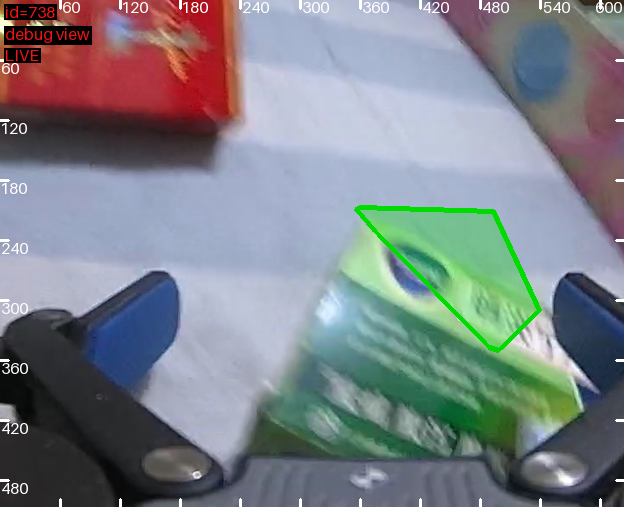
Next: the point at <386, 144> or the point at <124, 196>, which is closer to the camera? The point at <124, 196> is in front.
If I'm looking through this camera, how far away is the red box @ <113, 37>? Around 19.2 centimeters.
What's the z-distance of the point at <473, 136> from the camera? I'd say 30.5 centimeters.
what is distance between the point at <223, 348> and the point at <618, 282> It comes to 18.3 centimeters.
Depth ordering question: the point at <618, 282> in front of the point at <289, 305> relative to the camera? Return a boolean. false
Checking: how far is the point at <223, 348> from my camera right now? I'd estimate 17.2 centimeters.
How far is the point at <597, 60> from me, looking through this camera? Its depth is about 29.3 centimeters.
